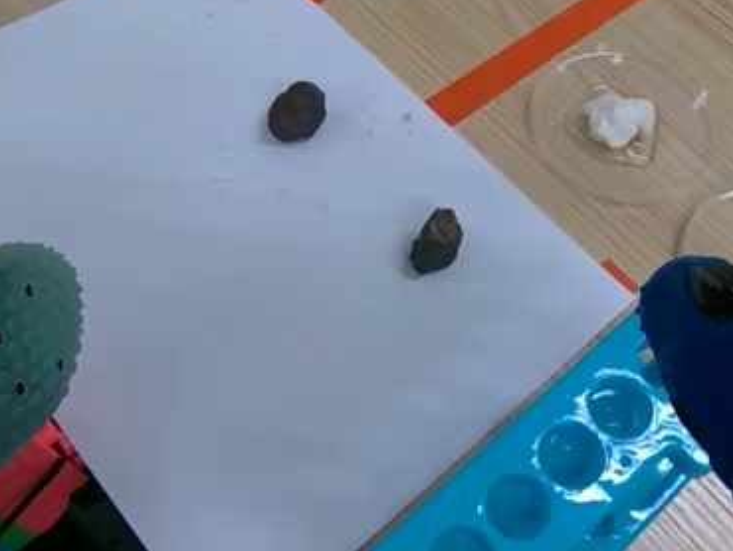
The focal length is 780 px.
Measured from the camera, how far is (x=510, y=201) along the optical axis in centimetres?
34.7

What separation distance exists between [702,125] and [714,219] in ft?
0.176

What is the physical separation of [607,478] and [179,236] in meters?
0.204

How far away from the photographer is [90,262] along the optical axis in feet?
1.092

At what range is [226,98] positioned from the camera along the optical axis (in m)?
0.372

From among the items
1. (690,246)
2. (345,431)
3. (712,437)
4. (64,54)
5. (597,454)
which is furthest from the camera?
(64,54)

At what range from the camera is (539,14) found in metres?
0.399

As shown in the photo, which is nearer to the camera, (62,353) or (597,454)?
(62,353)

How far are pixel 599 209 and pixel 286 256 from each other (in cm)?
14.2

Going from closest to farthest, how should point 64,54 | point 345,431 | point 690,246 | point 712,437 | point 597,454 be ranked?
point 712,437, point 597,454, point 345,431, point 690,246, point 64,54

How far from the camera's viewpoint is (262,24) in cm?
39.3

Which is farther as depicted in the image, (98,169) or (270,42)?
(270,42)

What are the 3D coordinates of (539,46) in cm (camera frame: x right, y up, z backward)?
(8.9, 11.7, -38.9)

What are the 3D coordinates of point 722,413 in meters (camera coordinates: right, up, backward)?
(0.047, -0.018, -0.099)

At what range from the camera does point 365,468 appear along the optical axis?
29.4 centimetres

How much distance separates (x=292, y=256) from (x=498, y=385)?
102 mm

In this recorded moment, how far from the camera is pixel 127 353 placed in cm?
31.5

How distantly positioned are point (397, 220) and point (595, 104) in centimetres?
11.2

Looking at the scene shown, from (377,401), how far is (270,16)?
0.682 ft

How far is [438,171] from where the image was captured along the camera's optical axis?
354mm

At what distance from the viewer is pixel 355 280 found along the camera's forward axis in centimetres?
32.9

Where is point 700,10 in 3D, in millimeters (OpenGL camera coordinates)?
(181, 144, -402)

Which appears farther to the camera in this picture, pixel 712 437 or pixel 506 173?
pixel 506 173
